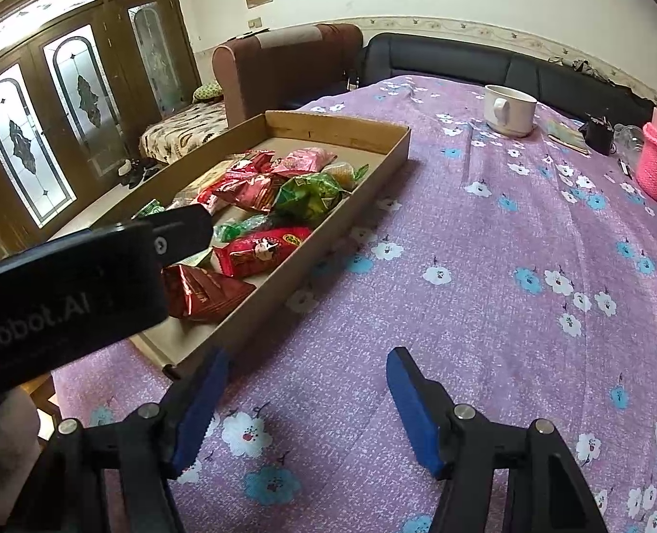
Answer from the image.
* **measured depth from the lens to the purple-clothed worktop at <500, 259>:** 7.4 in
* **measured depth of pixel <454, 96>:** 19.3 in
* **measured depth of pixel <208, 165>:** 12.2 in
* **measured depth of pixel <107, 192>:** 89.7 in
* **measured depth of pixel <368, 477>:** 4.1 in
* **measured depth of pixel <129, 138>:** 89.5 in
